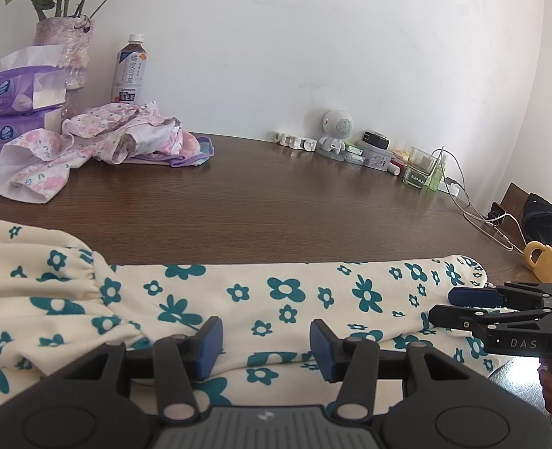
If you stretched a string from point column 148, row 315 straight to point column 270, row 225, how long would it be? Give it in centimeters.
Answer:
Around 19.2cm, point to point.
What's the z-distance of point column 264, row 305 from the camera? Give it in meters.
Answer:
Approximately 0.188m.
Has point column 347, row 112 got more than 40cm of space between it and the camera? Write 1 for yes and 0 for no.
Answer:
1
